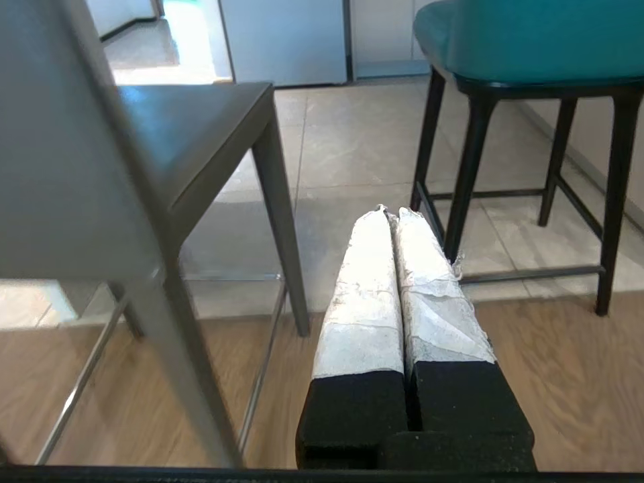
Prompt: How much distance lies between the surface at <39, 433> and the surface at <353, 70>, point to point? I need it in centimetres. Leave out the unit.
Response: 223

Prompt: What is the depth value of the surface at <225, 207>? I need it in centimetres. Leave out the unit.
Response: 152

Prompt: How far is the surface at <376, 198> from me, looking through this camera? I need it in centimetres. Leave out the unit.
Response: 150

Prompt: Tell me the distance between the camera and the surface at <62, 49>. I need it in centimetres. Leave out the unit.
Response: 28

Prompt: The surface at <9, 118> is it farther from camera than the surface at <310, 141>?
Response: No.

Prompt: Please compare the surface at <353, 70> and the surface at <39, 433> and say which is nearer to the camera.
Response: surface at <39, 433>

